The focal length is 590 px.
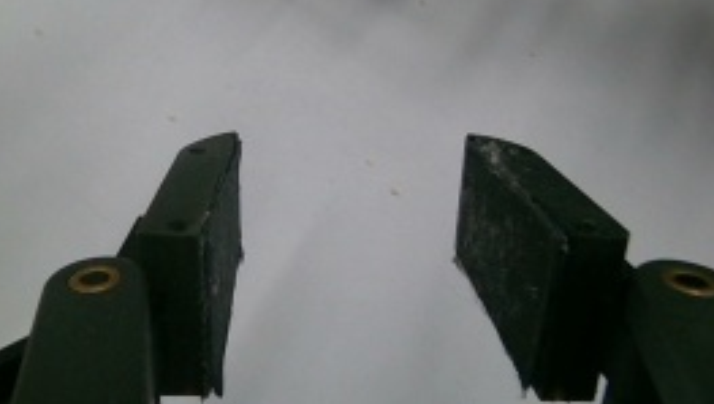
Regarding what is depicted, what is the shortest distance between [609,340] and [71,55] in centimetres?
18.0

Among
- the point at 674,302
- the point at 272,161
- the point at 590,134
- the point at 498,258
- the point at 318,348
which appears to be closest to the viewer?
the point at 674,302

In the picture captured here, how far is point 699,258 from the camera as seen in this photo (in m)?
0.233

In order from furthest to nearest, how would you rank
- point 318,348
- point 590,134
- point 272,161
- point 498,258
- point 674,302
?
point 590,134 → point 272,161 → point 318,348 → point 498,258 → point 674,302

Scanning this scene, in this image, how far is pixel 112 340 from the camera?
0.061 meters

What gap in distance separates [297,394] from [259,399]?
11 millimetres

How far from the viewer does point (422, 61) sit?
234 millimetres

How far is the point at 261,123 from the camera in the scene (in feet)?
0.653

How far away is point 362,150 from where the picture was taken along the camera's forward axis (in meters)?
0.207

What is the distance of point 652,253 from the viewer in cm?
22.8

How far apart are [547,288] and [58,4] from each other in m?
0.192

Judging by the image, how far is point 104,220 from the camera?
0.167 metres

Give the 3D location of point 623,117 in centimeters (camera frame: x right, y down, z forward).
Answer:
(10.9, -3.5, 25.4)

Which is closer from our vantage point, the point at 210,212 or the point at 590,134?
the point at 210,212

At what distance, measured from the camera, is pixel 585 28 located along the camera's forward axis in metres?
0.273

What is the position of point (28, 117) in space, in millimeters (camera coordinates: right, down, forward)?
(-103, -26, 173)

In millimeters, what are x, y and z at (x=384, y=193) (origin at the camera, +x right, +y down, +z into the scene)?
(9, -3, 202)

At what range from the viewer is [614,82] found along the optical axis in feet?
0.861

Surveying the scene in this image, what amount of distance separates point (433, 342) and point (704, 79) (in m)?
0.192

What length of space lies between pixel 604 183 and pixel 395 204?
88 mm

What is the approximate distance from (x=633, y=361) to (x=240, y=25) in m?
0.181

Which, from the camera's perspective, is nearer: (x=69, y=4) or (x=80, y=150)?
(x=80, y=150)

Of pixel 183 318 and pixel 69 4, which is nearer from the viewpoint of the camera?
pixel 183 318
